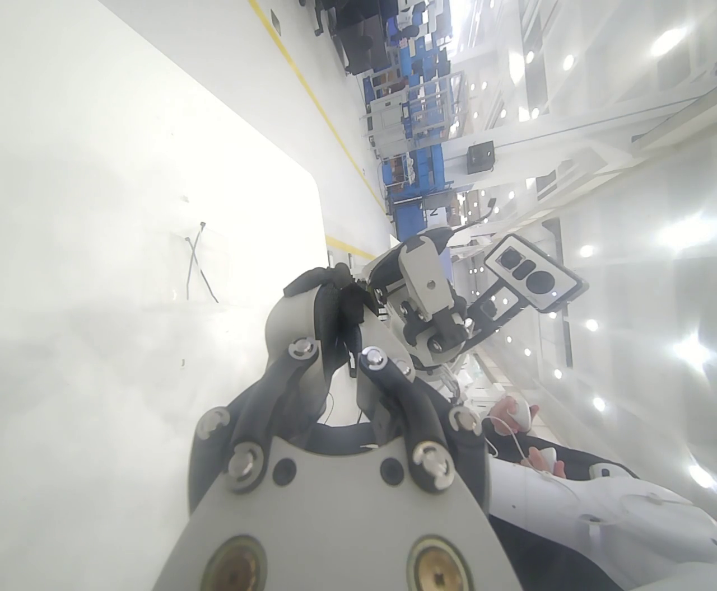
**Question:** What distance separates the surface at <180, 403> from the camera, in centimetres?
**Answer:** Approximately 28.9 centimetres.

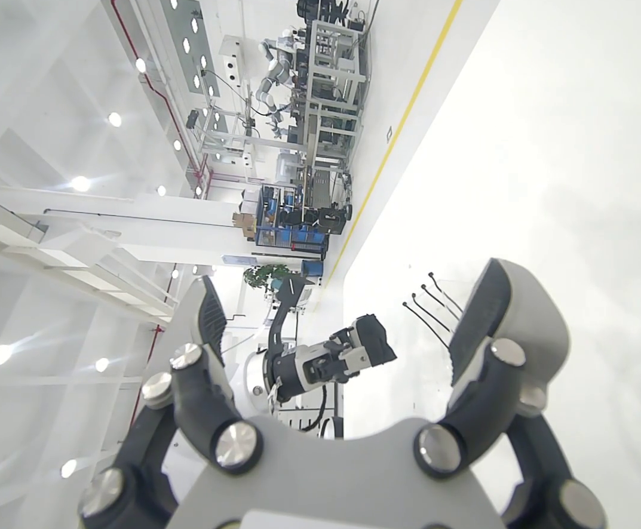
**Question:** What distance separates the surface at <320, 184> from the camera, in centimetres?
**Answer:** Approximately 462.5 centimetres.

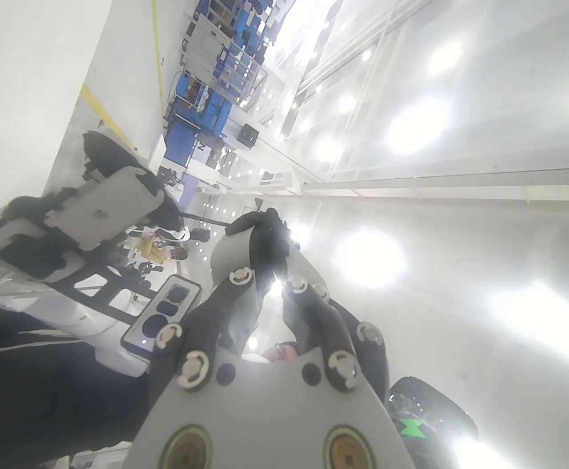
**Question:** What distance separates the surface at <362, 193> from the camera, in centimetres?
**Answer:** Approximately 378.5 centimetres.

